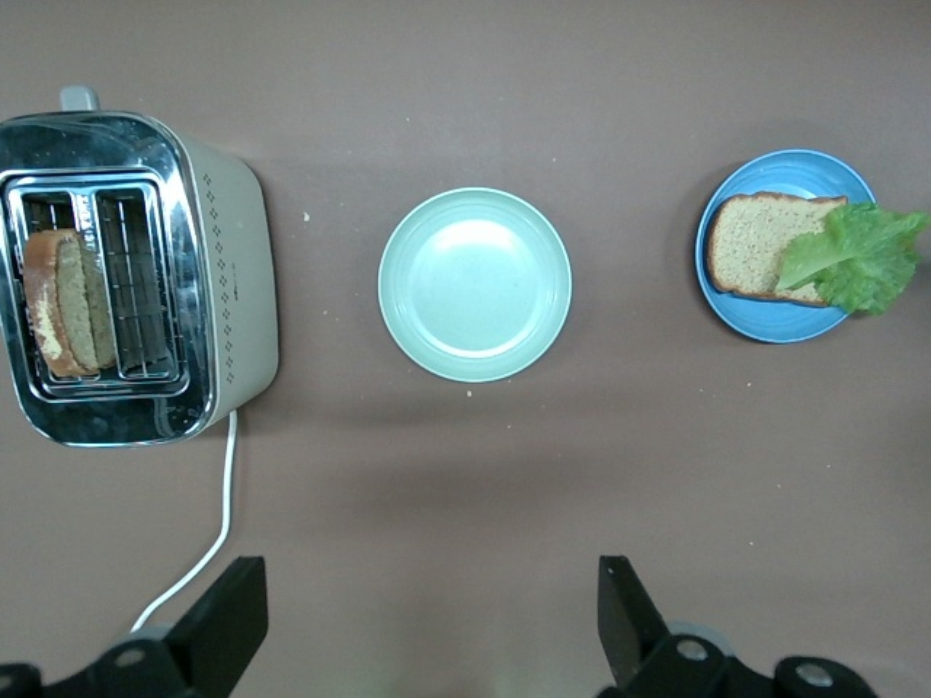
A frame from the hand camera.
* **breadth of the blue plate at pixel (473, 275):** 8 in
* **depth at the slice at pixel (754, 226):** 23 in
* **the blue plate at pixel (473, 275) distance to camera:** 23 in
